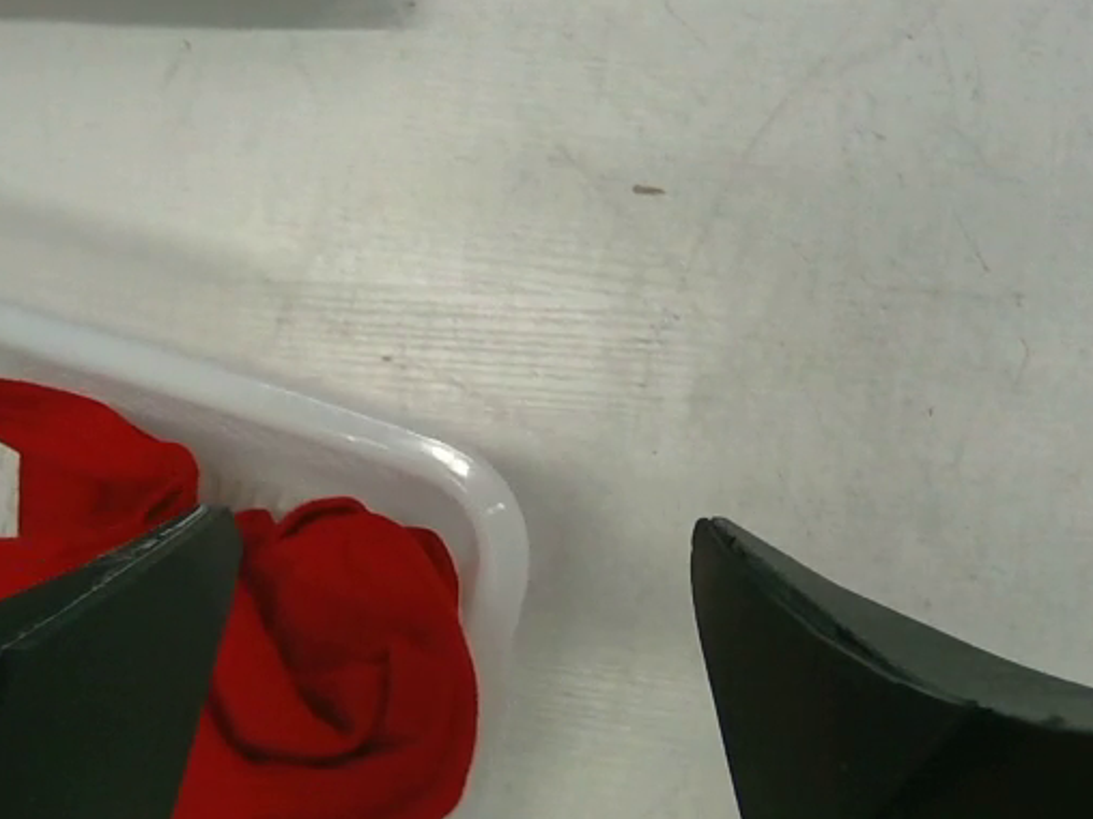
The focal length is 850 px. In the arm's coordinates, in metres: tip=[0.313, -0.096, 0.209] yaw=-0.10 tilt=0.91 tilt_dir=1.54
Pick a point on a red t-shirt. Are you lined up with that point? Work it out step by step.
Red t-shirt: at (332, 695)
Spot straight below the gripper: (506, 503)
Offset right in the image ≈ -0.040 m
Offset up in the image ≈ -0.046 m
Image right, in the arm's axes = (cos(yaw), sin(yaw)) = (cos(-0.10), sin(-0.10)) = (0.995, -0.100)
Image up, in the arm's axes = (-sin(yaw), cos(yaw)) = (0.100, 0.995)
Move = offset right × image right + offset up × image up = -0.040 × (0.995, -0.100) + (-0.046) × (0.100, 0.995) = (-0.044, -0.042) m
Target = tip + move = (0.313, -0.096) + (-0.044, -0.042) = (0.269, -0.138) m
Length of the move = √((-0.044)² + (-0.042)²) = 0.061 m
Lined up (within 0.02 m)? 0.061 ≥ 0.02, so no
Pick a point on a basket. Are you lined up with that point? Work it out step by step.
Basket: at (489, 501)
Spot straight below the gripper: (506, 503)
Offset right in the image ≈ -0.005 m
Offset up in the image ≈ 0.000 m
Image right, in the arm's axes = (cos(yaw), sin(yaw)) = (cos(-0.10), sin(-0.10)) = (0.995, -0.100)
Image up, in the arm's axes = (-sin(yaw), cos(yaw)) = (0.100, 0.995)
Move = offset right × image right + offset up × image up = -0.005 × (0.995, -0.100) + 0.000 × (0.100, 0.995) = (-0.005, 0.001) m
Target = tip + move = (0.313, -0.096) + (-0.005, 0.001) = (0.308, -0.095) m
Length of the move = √((-0.005)² + 0.001²) = 0.005 m
Lined up (within 0.02 m)? 0.005 < 0.02, so yes
